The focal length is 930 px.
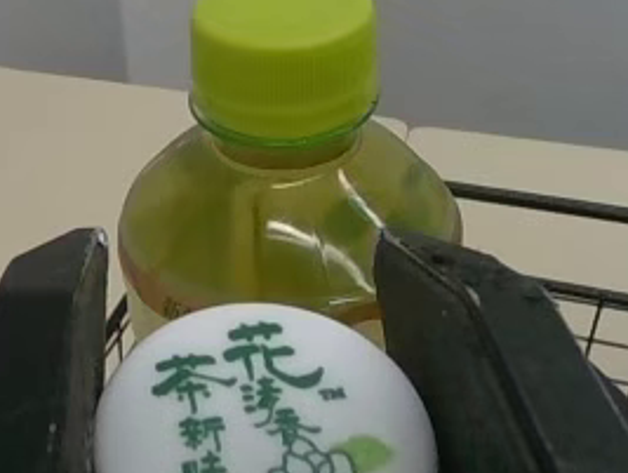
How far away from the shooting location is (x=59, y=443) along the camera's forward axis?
62mm

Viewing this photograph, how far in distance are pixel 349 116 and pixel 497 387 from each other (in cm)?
6.6

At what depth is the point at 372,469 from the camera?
7.6cm

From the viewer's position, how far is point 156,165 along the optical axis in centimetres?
15.1

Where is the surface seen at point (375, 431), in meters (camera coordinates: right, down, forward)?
(0.005, 0.016, 0.078)

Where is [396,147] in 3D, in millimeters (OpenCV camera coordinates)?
(12, -14, 146)

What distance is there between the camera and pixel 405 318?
0.091 m

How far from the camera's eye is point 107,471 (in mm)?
74

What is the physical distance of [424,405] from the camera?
86mm

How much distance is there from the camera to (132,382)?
0.079 metres

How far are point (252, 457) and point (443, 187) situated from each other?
0.276 feet

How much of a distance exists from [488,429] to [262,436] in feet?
0.057

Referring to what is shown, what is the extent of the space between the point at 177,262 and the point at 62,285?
2.44 inches

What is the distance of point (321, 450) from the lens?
76 millimetres

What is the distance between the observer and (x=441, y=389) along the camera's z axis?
8.2 cm

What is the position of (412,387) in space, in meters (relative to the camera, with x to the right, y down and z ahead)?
(0.008, 0.013, 0.085)

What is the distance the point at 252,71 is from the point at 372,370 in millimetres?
56
